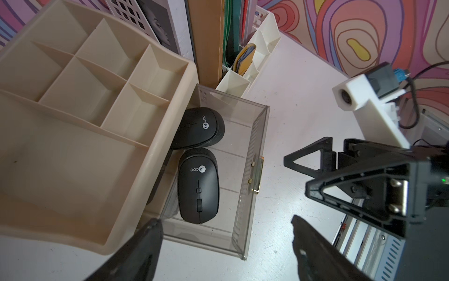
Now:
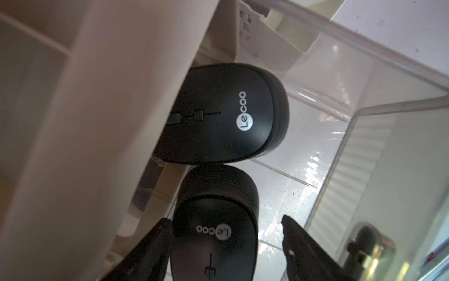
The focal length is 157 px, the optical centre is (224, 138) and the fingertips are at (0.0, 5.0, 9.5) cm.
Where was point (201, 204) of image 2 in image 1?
[191, 159]
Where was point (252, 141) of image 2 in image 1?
[209, 132]
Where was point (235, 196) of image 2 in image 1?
[205, 155]
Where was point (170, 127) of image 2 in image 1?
[177, 132]
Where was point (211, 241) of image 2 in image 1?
[198, 174]
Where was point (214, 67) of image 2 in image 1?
[193, 108]
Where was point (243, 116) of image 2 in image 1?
[205, 123]
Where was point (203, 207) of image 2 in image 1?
[192, 160]
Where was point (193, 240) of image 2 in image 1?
[189, 175]
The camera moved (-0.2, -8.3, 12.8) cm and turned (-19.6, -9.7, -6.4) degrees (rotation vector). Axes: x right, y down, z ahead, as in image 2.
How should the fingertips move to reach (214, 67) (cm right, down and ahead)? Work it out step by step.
Same point in image 1: (193, 108)
Lens distortion: small, but non-square pixels can throw off triangulation
Depth ≈ 9.4 cm
Right of the camera ≈ -0.7 cm
Down from the camera ≈ -4.0 cm
Offset = (right, down, depth) − fingertips = (-0.7, -4.0, 9.4) − (0.0, 5.0, 9.5) = (-0.7, -9.0, -0.1) cm
Between the fingers? no
